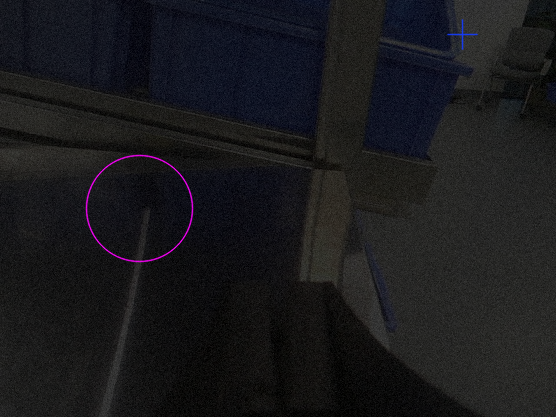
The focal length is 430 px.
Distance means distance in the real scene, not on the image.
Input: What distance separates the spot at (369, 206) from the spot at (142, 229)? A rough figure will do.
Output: 39 cm.
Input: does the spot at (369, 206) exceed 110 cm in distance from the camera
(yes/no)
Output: No.
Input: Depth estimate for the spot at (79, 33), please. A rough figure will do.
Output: 62 cm.
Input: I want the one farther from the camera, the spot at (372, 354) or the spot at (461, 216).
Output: The spot at (461, 216).
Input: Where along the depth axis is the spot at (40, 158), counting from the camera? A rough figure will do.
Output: 56 cm.
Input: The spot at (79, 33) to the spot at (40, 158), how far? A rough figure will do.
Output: 19 cm.
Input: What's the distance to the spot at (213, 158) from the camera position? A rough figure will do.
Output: 62 cm.
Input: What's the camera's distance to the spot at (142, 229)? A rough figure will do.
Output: 42 cm.
